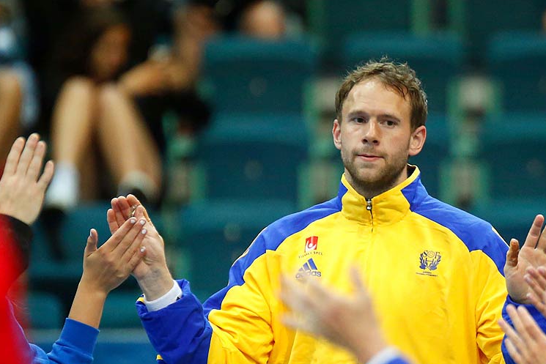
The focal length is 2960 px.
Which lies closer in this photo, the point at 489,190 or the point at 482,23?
the point at 489,190

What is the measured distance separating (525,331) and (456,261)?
1.99 m

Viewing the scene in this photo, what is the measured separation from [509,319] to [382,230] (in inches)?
29.7

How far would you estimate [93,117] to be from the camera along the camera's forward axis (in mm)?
18036

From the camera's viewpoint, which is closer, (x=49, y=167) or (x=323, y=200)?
(x=49, y=167)

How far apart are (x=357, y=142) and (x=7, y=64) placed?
9.16 metres

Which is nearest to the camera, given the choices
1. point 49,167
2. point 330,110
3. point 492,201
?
point 49,167

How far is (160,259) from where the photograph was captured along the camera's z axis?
28.3ft

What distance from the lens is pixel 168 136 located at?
62.8 feet

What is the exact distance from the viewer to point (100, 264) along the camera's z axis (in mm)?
8417

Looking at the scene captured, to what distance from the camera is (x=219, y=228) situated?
53.7 ft

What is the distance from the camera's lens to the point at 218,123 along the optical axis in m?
18.2

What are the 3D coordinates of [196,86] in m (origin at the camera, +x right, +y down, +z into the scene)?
(-0.49, -0.62, 19.21)

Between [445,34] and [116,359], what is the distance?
770 cm

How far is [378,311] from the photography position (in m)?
8.99

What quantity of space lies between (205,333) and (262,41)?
9.97 m

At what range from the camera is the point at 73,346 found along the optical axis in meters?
8.42

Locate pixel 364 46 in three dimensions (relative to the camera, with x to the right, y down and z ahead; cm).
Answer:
(59, -87, 1889)

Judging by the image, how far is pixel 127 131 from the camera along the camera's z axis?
58.0 feet

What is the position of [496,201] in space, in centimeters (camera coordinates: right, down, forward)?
(133, 11, 1757)

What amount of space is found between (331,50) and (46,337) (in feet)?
22.8

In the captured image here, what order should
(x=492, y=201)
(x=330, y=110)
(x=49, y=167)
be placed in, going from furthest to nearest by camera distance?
1. (x=330, y=110)
2. (x=492, y=201)
3. (x=49, y=167)

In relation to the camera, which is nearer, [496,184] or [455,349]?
[455,349]
